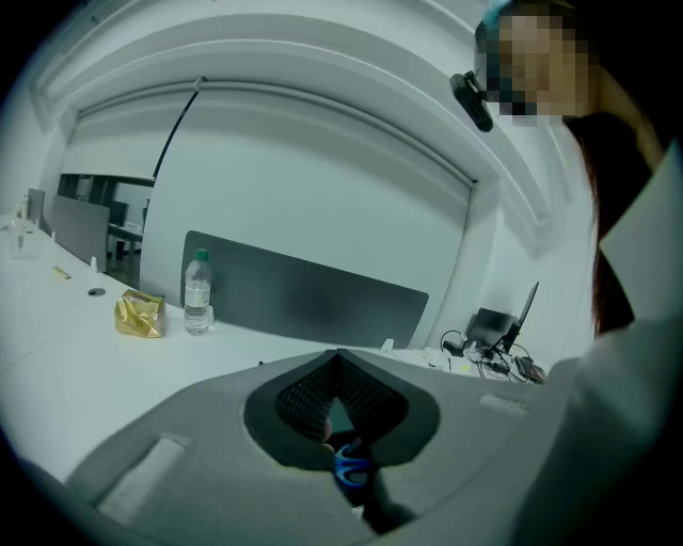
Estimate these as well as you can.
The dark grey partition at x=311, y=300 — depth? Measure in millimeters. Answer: 461
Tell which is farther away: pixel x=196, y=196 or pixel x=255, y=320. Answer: pixel x=196, y=196
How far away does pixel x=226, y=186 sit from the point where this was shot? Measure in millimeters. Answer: 568
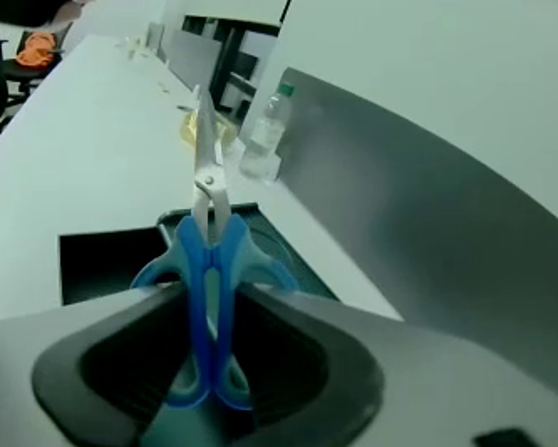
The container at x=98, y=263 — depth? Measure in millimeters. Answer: 230
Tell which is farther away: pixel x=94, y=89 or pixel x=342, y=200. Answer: pixel x=94, y=89
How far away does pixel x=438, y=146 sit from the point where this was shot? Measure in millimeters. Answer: 337
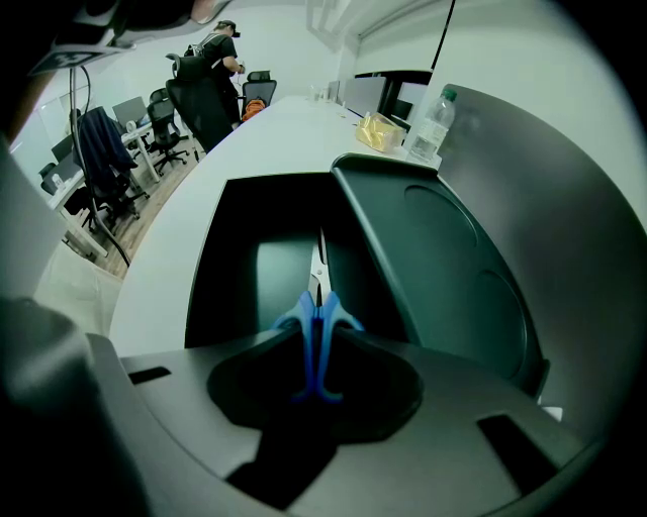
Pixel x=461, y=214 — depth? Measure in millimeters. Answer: 123
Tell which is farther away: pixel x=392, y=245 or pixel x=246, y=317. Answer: pixel x=246, y=317
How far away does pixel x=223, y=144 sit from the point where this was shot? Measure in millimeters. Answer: 306
